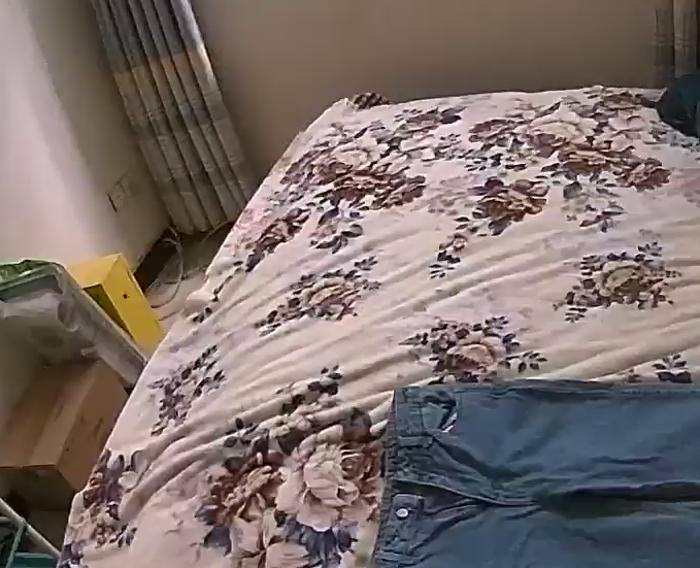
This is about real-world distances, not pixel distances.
Pixel x=165, y=312 from pixel x=470, y=98, distance?

1.35 m

In the actual world, pixel x=568, y=125 is how far from pixel x=90, y=56?

1.81 m

Say the depth of pixel x=568, y=125.

1.62 m

So which is further, pixel x=90, y=56 or pixel x=470, y=98?

pixel x=90, y=56

Need depth of pixel x=324, y=377 from the camera.

1.12 m

Camera-to-pixel x=165, y=312 range?

2.39 m

